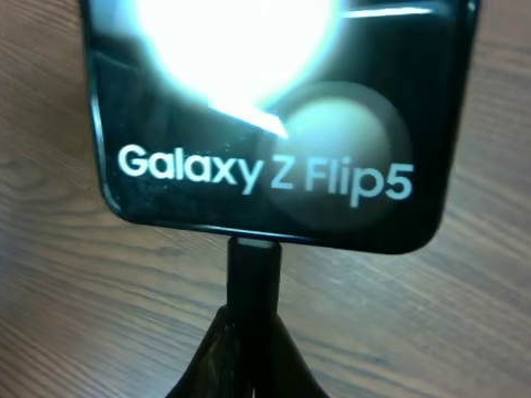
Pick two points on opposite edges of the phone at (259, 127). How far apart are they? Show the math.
Actual size ~ 6.8 cm
Edge pixels: (93, 127), (457, 127)
Apparent size = 457 - 93 = 364 px
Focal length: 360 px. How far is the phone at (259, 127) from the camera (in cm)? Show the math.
Depth = focal length * actual size / apparent size = 360 * 6.8 / 364 = 6.7 cm
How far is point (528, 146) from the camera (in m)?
0.28
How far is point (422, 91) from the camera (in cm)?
5.9
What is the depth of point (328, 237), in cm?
6.9
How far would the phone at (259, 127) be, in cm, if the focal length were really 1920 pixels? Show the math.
Depth = focal length * actual size / apparent size = 1920 * 6.8 / 364 = 35.9 cm
